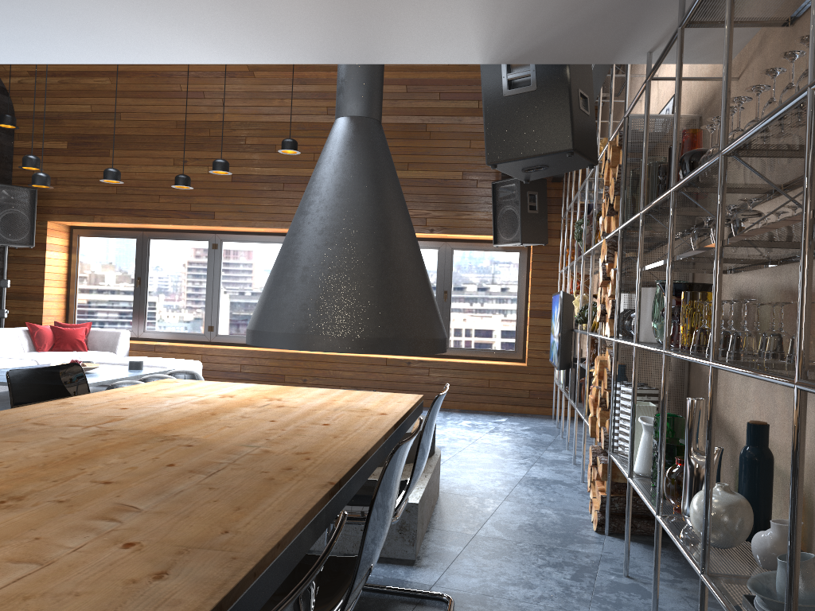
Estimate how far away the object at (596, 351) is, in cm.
508.5
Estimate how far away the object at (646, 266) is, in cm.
366.8
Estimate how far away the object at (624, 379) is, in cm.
364.3
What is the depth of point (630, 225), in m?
4.006
